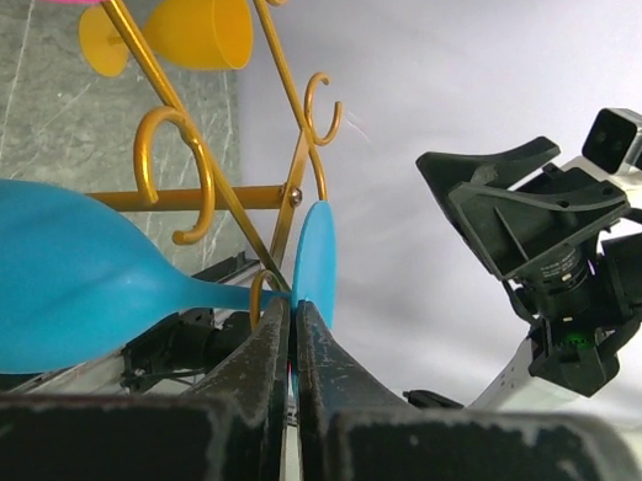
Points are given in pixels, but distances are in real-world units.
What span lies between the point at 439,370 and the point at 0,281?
83.1cm

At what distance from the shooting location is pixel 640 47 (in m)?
0.683

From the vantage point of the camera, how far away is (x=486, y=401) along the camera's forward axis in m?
0.553

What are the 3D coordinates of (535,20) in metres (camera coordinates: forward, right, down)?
(0.711, 0.311, -0.321)

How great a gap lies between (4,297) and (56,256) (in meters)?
0.023

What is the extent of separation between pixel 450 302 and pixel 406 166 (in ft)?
0.816

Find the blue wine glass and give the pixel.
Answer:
(28,277)

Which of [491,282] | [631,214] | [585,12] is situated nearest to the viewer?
[631,214]

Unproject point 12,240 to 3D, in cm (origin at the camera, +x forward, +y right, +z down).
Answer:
(16.5, -10.9, 0.0)

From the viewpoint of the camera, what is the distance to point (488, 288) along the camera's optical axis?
831mm

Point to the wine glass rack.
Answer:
(153, 201)

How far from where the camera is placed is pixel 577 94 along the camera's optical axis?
71.7 cm

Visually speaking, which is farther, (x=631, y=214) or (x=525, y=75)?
(x=525, y=75)

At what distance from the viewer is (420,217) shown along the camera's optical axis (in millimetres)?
824

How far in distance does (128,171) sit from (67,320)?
451 mm

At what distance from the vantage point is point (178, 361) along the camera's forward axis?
62.5cm

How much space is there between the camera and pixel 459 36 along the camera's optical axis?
29.32 inches

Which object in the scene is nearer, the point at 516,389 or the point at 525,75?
the point at 516,389

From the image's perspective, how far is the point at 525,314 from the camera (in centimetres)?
46.0
